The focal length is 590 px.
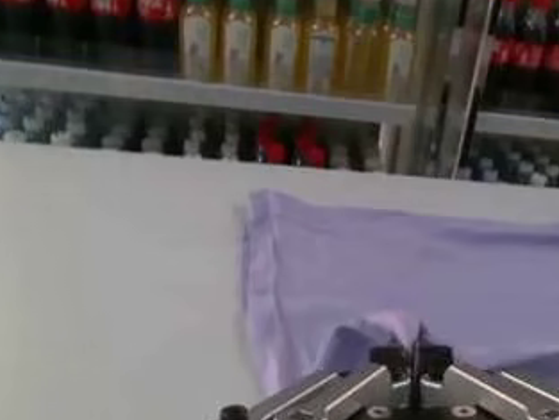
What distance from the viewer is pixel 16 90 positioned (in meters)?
1.299

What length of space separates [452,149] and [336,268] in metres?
0.655

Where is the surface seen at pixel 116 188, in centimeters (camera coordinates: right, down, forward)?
(-12.6, -1.7, 49.4)

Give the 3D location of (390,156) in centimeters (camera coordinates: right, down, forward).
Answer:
(23.7, -11.3, 122.9)

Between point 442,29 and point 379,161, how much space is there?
12.24 inches

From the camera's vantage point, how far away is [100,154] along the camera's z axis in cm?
54.5

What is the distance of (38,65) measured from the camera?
101.5cm

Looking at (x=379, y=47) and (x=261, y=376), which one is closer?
(x=261, y=376)

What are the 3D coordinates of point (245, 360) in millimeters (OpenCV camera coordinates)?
(-17, 82, 328)

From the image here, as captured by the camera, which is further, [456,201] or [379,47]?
[379,47]

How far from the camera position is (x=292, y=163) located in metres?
1.156

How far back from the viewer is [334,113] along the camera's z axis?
1.074 m

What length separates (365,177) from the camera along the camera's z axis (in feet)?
1.833

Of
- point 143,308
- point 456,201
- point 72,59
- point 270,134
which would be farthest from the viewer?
point 270,134

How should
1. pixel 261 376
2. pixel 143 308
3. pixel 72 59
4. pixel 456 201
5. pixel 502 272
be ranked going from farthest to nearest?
pixel 72 59
pixel 456 201
pixel 502 272
pixel 143 308
pixel 261 376

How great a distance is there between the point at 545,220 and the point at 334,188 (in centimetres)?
19.9

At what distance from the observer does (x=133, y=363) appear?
32.0 cm

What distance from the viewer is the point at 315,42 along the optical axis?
1.035 m

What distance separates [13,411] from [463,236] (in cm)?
33.6

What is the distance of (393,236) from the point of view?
0.462 m

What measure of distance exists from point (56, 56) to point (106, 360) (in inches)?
33.00

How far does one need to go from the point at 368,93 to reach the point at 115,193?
696mm
